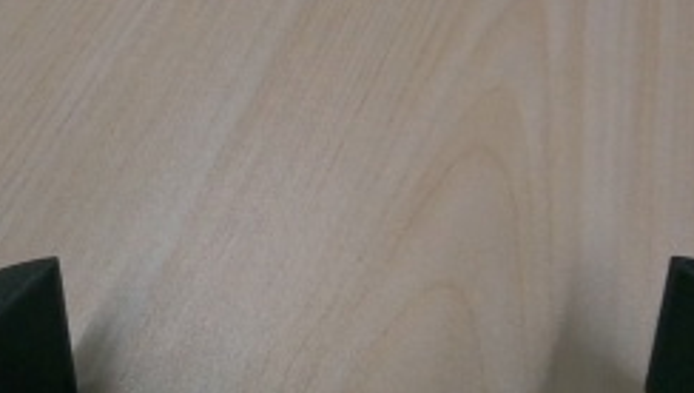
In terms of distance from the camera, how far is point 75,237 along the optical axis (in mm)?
106

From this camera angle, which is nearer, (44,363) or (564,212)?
(44,363)

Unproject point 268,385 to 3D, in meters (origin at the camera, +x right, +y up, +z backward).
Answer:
(-0.012, -0.030, -0.095)

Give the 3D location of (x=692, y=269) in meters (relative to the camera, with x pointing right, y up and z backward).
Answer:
(0.044, -0.009, -0.081)

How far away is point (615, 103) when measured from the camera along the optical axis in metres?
0.129

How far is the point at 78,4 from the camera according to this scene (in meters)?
0.137

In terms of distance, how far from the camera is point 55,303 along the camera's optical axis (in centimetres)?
7.5

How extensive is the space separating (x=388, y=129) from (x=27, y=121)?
71 mm

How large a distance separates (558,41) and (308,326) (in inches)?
3.29

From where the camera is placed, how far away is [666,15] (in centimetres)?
14.4

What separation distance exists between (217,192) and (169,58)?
3.5 centimetres

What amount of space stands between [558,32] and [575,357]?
0.239 feet

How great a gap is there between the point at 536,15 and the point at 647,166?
0.043m

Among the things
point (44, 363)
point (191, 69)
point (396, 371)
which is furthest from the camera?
point (191, 69)

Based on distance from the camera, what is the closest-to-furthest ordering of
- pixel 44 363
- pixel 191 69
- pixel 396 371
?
pixel 44 363 → pixel 396 371 → pixel 191 69

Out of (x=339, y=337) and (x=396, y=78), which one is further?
(x=396, y=78)

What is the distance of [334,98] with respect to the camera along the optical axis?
0.414 feet

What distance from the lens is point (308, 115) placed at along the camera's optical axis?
0.123 metres

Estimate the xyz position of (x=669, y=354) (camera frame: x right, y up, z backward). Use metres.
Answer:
(0.043, -0.021, -0.083)

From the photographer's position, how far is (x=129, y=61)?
0.129 meters

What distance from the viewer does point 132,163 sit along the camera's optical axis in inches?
4.53

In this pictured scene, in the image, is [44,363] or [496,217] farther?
[496,217]

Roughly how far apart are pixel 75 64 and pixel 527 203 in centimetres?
9.5
